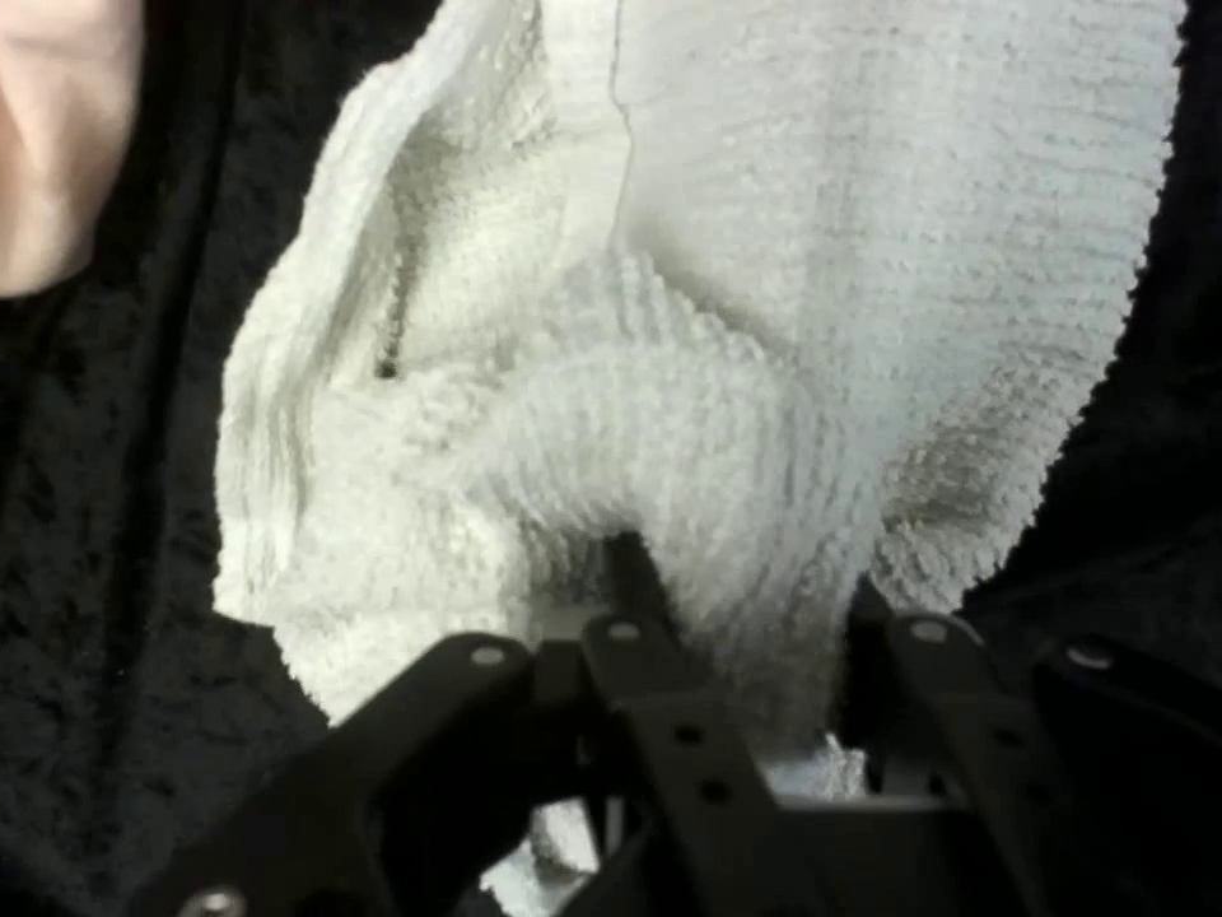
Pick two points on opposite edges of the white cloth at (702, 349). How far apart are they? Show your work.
Actual span ≈ 13.0 cm
Endpoints: (268, 279), (1078, 411)
Span in the image = √((1078 - 268)² + (411 - 279)²) = 821 px
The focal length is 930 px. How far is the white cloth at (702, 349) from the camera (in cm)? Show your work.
Depth = focal length · actual span / span in the image = 930 · 13.0 / 821 = 14.7 cm
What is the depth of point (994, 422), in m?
0.141
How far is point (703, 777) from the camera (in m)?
0.090
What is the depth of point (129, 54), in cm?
16.9
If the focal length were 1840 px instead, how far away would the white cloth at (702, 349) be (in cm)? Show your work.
Depth = focal length · actual span / span in the image = 1840 · 13.0 / 821 = 29.1 cm
